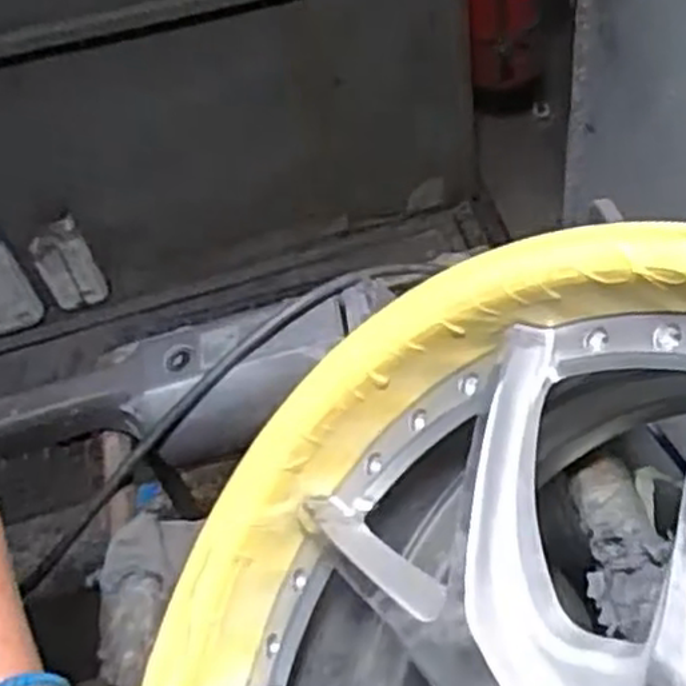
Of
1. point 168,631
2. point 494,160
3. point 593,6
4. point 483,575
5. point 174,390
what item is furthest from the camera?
point 494,160

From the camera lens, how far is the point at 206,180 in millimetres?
1747

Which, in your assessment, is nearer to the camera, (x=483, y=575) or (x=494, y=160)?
(x=483, y=575)

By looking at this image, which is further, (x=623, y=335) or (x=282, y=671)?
(x=282, y=671)

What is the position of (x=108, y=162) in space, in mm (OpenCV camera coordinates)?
(-448, -360, 1763)

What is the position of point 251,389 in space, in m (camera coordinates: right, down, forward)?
(-0.061, 0.030, 0.643)

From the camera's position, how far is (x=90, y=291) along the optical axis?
159.4 centimetres

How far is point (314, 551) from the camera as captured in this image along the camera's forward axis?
52.7 cm

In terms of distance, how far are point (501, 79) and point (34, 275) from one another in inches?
33.87

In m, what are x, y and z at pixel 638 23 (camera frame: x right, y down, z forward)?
(0.276, -0.300, 0.763)

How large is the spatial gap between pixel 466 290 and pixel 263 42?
1.224 m

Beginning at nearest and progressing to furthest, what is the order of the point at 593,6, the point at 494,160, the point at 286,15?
the point at 593,6 < the point at 286,15 < the point at 494,160

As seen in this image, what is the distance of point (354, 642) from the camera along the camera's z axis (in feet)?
1.914

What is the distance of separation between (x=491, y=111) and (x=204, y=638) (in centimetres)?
151.4

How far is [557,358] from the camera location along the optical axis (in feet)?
1.417

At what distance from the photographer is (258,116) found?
165.0 centimetres

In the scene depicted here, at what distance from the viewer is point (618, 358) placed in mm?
408

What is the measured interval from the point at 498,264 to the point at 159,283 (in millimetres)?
1257

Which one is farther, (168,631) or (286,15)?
(286,15)

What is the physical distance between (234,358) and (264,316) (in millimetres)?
35

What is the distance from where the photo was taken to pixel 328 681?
576mm

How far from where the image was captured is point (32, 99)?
1.705 metres

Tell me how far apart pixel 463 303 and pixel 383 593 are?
0.141 m
